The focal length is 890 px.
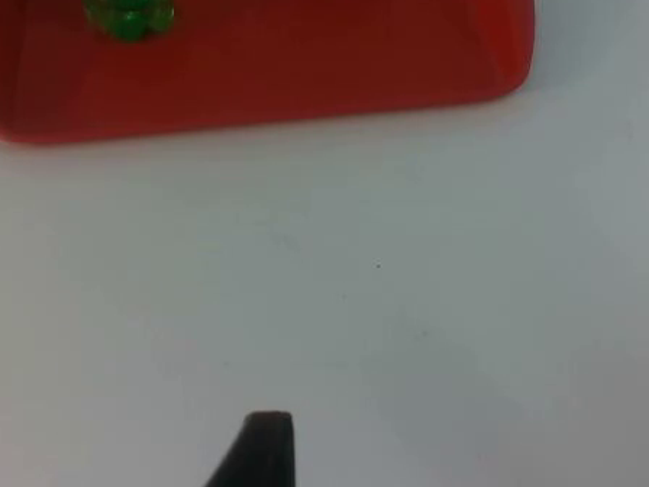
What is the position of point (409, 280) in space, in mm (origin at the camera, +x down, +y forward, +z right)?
(20, 483, 46)

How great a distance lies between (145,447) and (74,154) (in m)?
0.206

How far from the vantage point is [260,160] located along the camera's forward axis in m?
0.540

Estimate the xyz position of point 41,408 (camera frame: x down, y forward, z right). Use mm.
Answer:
(80, 436, -138)

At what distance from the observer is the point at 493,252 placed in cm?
49.5

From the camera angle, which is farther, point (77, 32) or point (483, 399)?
point (77, 32)

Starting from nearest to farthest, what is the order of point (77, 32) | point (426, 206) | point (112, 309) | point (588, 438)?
point (588, 438)
point (112, 309)
point (426, 206)
point (77, 32)

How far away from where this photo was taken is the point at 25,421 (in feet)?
1.415

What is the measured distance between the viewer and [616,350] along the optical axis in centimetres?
45.6

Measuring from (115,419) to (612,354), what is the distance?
249mm

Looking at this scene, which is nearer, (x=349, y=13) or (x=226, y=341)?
(x=226, y=341)

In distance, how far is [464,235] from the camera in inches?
19.82

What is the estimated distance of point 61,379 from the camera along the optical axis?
1.462 ft

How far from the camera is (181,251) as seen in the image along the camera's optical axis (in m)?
0.496

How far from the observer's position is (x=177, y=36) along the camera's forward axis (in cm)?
60.9

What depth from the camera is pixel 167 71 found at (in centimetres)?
58.6

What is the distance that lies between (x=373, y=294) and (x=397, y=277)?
1.8 cm

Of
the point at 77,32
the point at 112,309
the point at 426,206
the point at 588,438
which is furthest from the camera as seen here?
the point at 77,32

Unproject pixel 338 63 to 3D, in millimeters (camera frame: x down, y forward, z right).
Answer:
(-121, 591, 9)

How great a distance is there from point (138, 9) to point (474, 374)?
330 millimetres

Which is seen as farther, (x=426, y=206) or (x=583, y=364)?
(x=426, y=206)

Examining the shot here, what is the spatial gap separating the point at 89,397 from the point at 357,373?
13.3cm

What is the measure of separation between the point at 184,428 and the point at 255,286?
0.292ft
